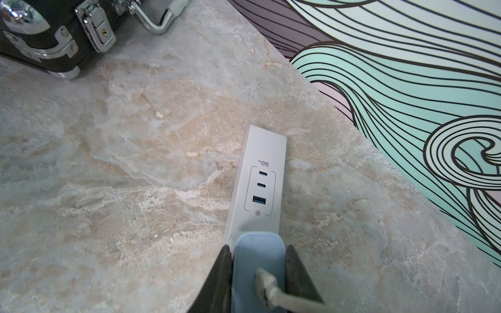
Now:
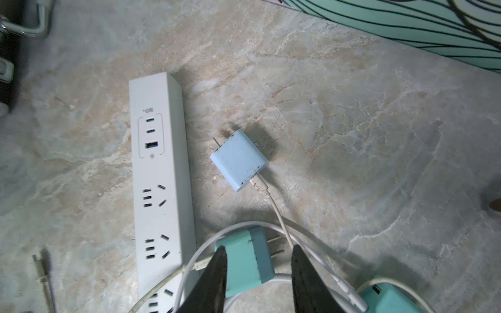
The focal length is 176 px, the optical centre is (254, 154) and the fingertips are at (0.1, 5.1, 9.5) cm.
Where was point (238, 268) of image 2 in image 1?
out of view
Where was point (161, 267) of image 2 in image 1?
out of view
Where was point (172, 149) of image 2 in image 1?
[279, 215]
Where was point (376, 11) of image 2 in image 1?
[422, 174]
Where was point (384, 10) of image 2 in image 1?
[427, 177]
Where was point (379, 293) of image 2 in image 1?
out of view
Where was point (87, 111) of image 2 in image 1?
[176, 129]
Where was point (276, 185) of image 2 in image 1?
[350, 295]
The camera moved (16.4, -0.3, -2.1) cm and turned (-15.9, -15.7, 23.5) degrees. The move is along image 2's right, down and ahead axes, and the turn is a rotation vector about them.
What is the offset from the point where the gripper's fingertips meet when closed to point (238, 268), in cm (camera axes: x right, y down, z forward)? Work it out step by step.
Match in image 1: out of view, so can't triangulate
Estimated depth ≈ 15.6 cm
Right of the camera ≈ -1.5 cm
Down from the camera ≈ 9.4 cm
From the fingertips = (right, down, depth) - fingertips = (-1.5, 9.4, 15.6) - (0.1, 5.1, 9.5) = (-1.6, 4.3, 6.1) cm
Between the fingers? no
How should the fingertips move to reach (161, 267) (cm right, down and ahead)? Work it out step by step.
Match in image 1: out of view, so can't triangulate
Estimated depth ≈ 16.0 cm
Right of the camera ≈ -8.6 cm
Down from the camera ≈ 9.6 cm
From the fingertips = (right, down, depth) - fingertips = (-8.6, 9.6, 16.0) - (0.1, 5.1, 9.5) = (-8.7, 4.5, 6.5) cm
Between the fingers? no
